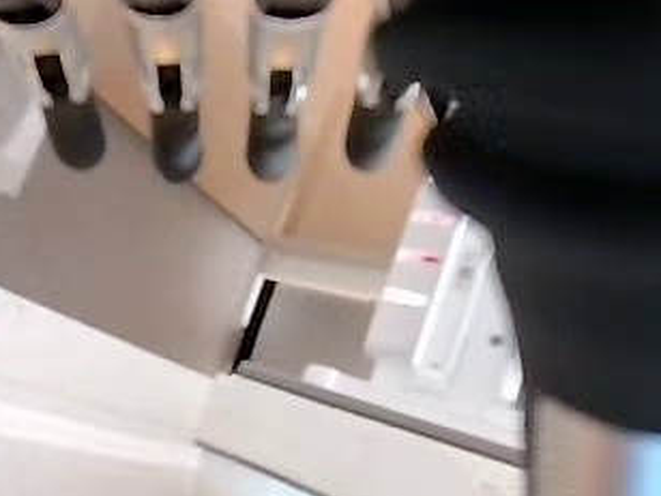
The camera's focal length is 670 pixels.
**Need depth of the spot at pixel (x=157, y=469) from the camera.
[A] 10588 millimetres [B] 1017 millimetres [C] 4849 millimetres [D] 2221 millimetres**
[B]

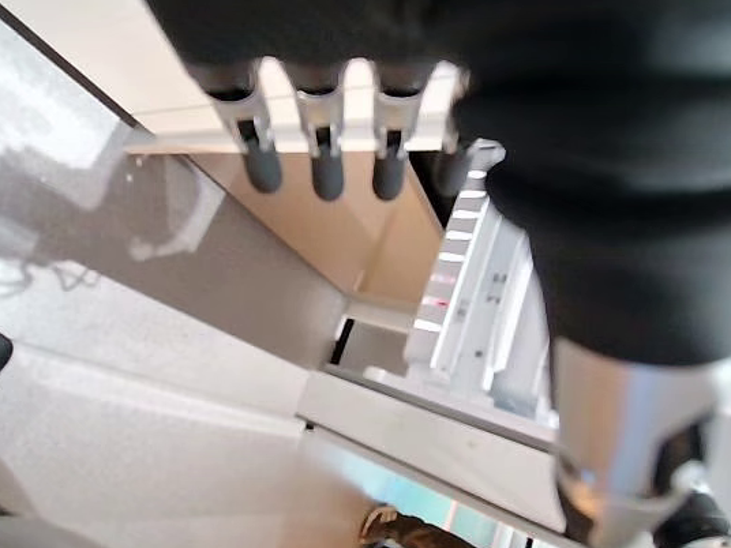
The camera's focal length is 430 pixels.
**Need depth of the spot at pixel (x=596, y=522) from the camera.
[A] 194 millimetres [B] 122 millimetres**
[B]

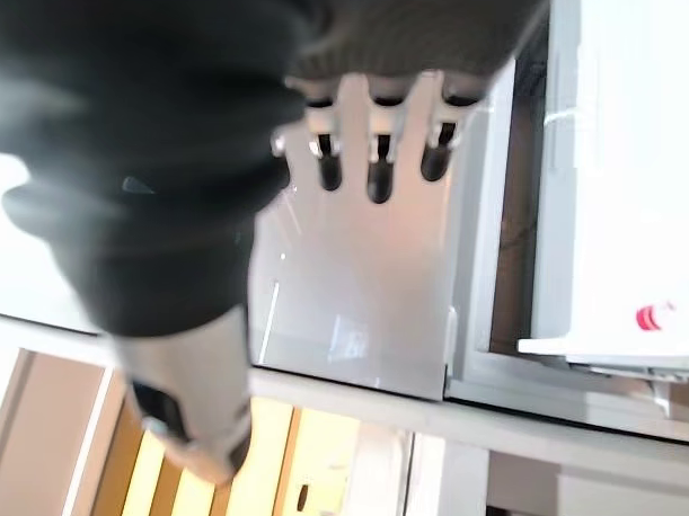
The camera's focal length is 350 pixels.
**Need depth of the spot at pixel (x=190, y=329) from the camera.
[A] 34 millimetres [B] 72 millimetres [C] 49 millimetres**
[B]

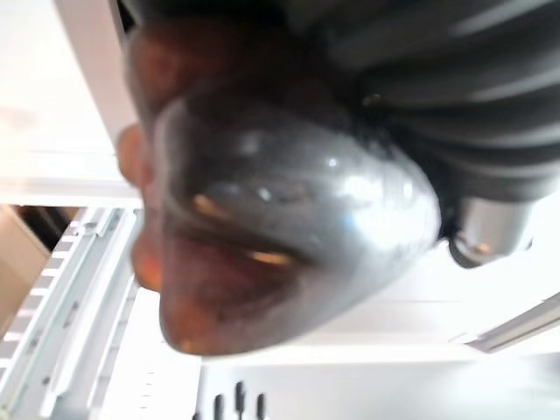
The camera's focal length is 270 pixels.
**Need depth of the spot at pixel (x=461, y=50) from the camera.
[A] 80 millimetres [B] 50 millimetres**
[B]

